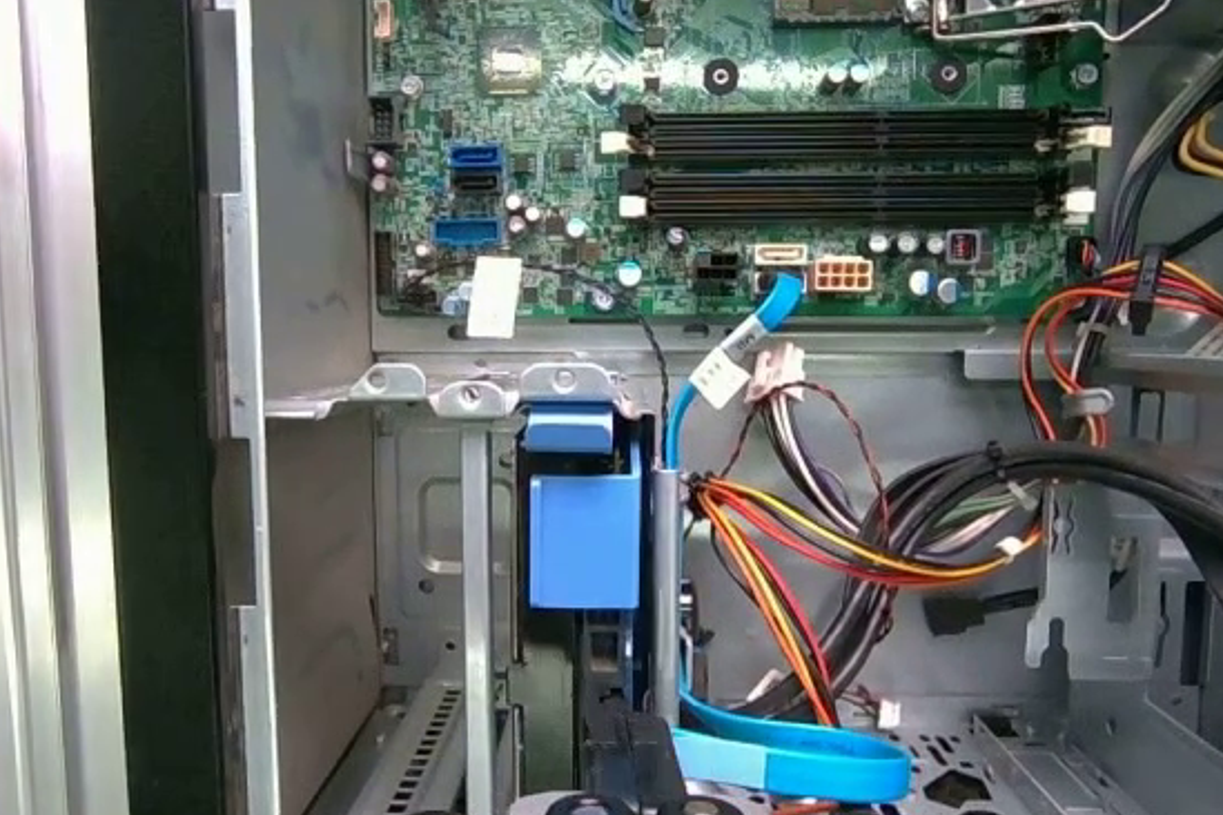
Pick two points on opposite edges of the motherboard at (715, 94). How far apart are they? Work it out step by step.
Physical span ≈ 24.2 cm
Opposite edges: (370, 94), (1101, 94)
Span in the image = 1101 - 370 = 731 px
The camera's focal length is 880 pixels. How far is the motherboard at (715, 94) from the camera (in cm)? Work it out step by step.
Distance = focal length · physical span / span in the image = 880 · 24.2 / 731 = 29.1 cm
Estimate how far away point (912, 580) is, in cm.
24.6
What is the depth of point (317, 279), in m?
0.26
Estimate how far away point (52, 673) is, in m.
0.35
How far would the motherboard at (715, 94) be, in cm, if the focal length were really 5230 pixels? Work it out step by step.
Distance = focal length · physical span / span in the image = 5230 · 24.2 / 731 = 173.1 cm
